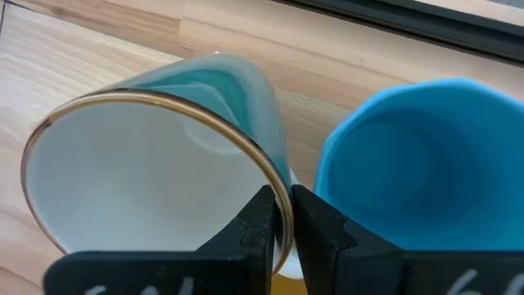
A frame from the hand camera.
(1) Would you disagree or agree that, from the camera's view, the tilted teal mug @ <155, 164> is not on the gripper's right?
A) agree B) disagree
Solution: A)
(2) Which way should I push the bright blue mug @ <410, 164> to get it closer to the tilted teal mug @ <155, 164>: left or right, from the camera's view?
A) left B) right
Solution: A)
